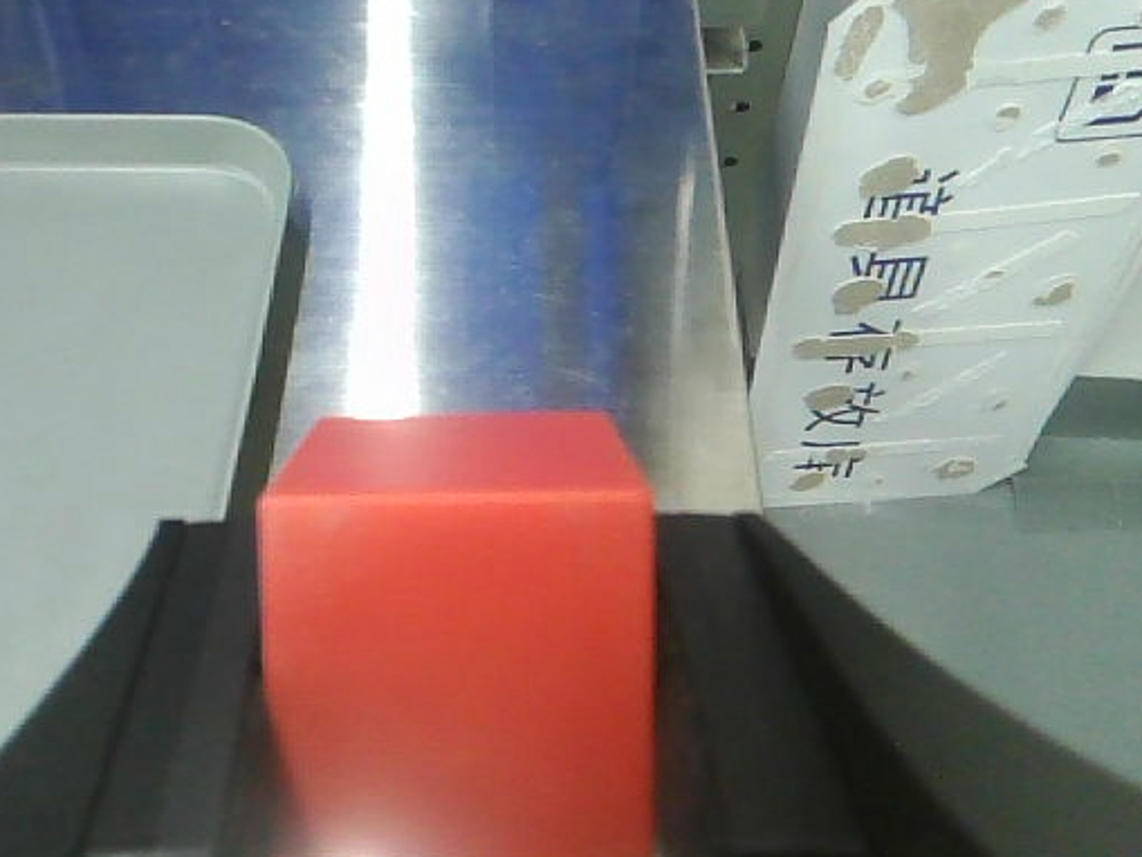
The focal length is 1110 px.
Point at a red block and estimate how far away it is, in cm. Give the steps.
Position in the image: (461, 559)
Edges: (263, 640), (651, 640)
Size in the image = 651 − 263 = 388 px
Physical size ≈ 3.2 cm
Distance from the camera = focal length × physical size / size in the image = 1110 × 3.2 / 388 = 9.2 cm
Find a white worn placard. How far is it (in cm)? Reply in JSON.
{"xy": [979, 212], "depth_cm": 84.6}
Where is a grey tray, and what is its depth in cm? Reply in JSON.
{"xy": [1, 312], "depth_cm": 34.1}
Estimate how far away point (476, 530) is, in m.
0.092
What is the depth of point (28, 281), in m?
0.348
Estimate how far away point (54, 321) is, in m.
0.339
